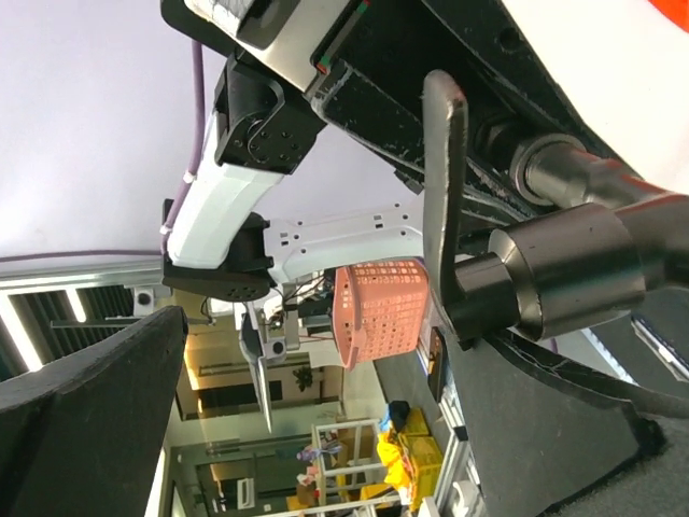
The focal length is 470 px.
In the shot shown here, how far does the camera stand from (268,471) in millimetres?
4590

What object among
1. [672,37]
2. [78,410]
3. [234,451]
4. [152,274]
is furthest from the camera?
[234,451]

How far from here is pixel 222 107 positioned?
32.0cm

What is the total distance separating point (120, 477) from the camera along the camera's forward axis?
0.10 metres

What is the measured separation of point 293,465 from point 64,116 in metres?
4.60

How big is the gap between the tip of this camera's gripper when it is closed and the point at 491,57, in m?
0.11

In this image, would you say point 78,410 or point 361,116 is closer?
point 78,410

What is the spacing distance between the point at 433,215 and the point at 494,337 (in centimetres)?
3.4

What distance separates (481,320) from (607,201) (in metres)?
0.06

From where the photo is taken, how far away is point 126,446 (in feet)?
0.33

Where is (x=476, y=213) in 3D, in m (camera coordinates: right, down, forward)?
(0.063, -0.022, 0.228)

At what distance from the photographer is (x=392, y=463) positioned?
11.349 feet

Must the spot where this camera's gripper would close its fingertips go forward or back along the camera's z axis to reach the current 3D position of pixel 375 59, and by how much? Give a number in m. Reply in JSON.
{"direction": "forward", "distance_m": 0.028}

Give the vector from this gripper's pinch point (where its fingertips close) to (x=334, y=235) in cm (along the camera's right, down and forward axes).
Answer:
(-0.2, -4.2, 35.8)

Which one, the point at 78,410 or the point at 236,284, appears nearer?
the point at 78,410

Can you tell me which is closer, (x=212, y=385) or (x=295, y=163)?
(x=295, y=163)

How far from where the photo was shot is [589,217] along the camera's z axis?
0.11 meters

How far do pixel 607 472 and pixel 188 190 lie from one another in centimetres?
37.5

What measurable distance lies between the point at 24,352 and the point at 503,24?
3.54 meters

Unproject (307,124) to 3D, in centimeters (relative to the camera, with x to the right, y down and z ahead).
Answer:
(-2.3, -8.3, 28.9)

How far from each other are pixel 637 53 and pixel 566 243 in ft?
1.39

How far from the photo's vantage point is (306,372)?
16.416 ft

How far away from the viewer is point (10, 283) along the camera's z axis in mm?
799

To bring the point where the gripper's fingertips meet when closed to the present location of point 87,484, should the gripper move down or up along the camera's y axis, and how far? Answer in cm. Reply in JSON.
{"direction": "down", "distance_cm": 2.5}

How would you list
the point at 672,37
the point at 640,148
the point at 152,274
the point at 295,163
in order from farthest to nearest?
the point at 152,274, the point at 640,148, the point at 672,37, the point at 295,163

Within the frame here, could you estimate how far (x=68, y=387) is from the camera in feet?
0.26

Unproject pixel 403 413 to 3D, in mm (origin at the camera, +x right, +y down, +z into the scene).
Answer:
(472, 1254, 3800)
